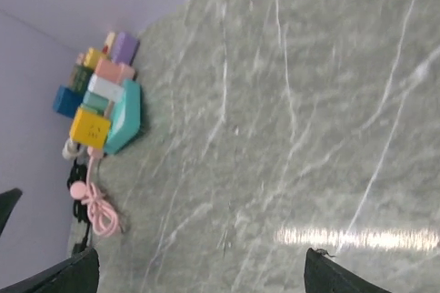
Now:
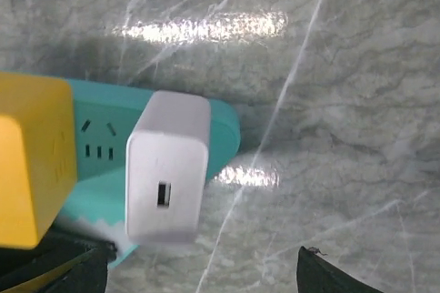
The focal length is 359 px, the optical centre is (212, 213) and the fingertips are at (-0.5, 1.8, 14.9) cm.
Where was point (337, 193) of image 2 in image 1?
[404, 244]
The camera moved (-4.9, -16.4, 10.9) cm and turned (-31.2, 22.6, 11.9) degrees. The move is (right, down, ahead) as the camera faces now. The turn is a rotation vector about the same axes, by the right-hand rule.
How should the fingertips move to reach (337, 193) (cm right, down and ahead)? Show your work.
Same point in image 1: (404, 244)
Lens distortion: small
Corrected for the turn = (404, 244) rotated by (31.2, -22.6, -11.9) degrees = (239, 16)
Disparity in y = 16 − 193 = -177 px
Pixels from centre = 16 − 213 = -197 px
Depth = (focal length × move down − pixels from centre × move ahead) / disparity = (359 × (-16.4) − (-197) × 10.9) / (-177) = (-5887.6 − (-2147.3)) / (-177) = -3740.3 / (-177) = 21.1 cm
Right of the camera = (x − centre x) × depth / focal length = (337 − 212) × 21.1 / 359 = 7.3 cm
Down from the camera = (y − centre y) × depth / focal length = (193 − 213) × 21.1 / 359 = -1.2 cm
From the fingertips = (right, down, depth) − fingertips = (7.3, -1.2, 21.1) − (-0.5, 1.8, 14.9) = (7.8, -3.0, 6.2) cm
Between the fingers? no
